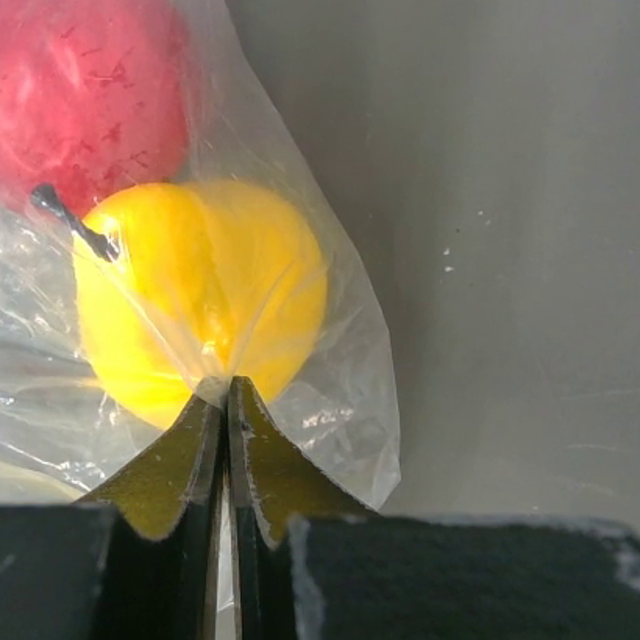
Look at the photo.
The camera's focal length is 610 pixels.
Q: If a robot mixed up left and right and fetched what it thought was the right one of the red fruit at [60, 74] and the yellow fruit at [213, 289] in this image, which would it bring, the yellow fruit at [213, 289] or the red fruit at [60, 74]?
A: The red fruit.
Q: Which way does the red fruit at [60, 74] slide in the picture if it's pulled toward the yellow fruit at [213, 289], right or left?
A: Right.
